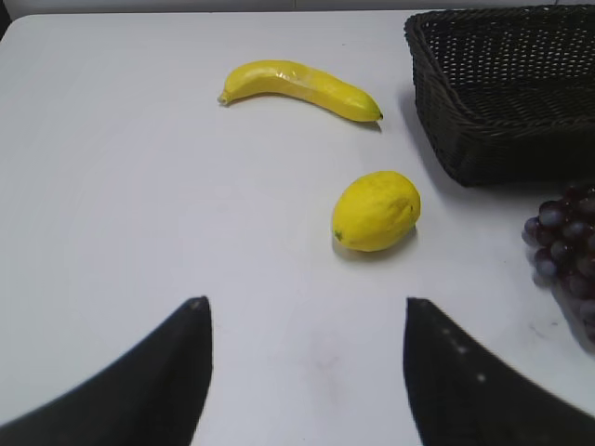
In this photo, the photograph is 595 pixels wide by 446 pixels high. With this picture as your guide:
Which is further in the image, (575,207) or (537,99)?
(537,99)

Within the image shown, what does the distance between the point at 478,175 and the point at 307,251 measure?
0.626 ft

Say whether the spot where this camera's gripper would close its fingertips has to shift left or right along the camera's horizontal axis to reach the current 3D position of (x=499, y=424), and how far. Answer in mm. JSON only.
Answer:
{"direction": "right", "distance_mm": 27}

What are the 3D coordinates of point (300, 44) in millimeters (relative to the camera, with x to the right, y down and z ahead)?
(1, -242, 666)

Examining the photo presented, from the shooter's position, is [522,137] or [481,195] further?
[481,195]

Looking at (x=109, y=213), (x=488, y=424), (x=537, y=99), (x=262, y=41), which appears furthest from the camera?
(x=262, y=41)

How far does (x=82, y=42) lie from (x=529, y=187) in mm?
622

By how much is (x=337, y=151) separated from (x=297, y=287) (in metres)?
0.183

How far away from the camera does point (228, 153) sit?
520 millimetres

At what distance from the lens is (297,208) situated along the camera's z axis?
18.48 inches

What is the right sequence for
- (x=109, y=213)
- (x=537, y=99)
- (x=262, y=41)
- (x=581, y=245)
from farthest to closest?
(x=262, y=41) → (x=537, y=99) → (x=109, y=213) → (x=581, y=245)

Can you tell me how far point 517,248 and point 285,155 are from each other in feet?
0.844

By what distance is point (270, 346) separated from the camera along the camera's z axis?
37.6 cm

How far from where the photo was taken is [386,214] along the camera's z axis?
0.385 meters

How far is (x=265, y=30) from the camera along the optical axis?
2.254 feet

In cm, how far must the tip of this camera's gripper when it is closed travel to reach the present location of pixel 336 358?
26.7

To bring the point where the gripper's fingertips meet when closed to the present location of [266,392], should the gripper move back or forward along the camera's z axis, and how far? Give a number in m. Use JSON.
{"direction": "forward", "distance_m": 0.233}

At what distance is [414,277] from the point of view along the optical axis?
41.9cm

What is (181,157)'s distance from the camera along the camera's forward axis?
51.5 centimetres

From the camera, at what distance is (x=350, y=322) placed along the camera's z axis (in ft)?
1.280

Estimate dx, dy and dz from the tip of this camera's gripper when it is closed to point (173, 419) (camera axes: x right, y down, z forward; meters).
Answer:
(-0.027, 0.009, -0.030)

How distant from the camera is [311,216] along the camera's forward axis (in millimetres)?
462

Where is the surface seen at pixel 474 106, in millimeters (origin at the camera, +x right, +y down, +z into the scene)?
(218, -130, 573)

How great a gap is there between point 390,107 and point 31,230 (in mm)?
424

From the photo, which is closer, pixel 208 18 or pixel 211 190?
pixel 211 190

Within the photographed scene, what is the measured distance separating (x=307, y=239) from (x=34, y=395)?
25.5cm

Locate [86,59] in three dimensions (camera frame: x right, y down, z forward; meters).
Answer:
(-0.294, -0.207, 0.634)
